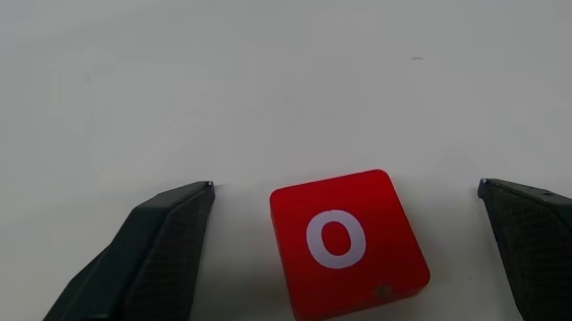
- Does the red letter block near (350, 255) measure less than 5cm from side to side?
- Yes.
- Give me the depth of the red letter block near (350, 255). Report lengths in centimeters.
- Roughly 9.4cm from the viewpoint.
